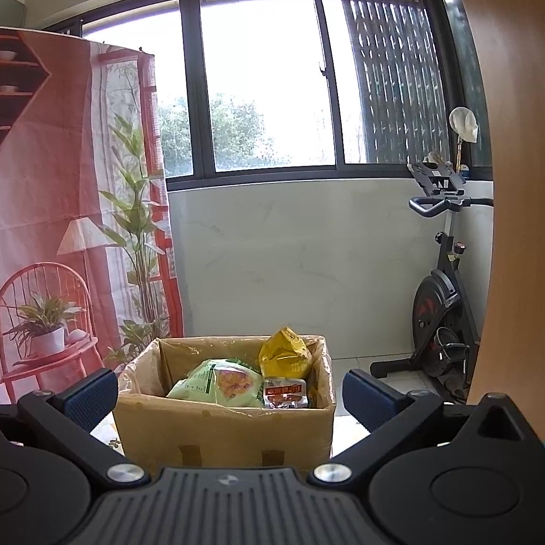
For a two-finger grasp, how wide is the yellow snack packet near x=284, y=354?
Approximately 7.8 centimetres.
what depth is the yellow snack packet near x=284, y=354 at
Estimated at 51.5 centimetres.
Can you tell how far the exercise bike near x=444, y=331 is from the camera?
107.2 centimetres from the camera.
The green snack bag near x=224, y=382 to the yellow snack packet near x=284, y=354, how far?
Somewhere around 9.8 centimetres.
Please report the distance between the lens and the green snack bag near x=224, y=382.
Roughly 50.5 centimetres from the viewpoint.
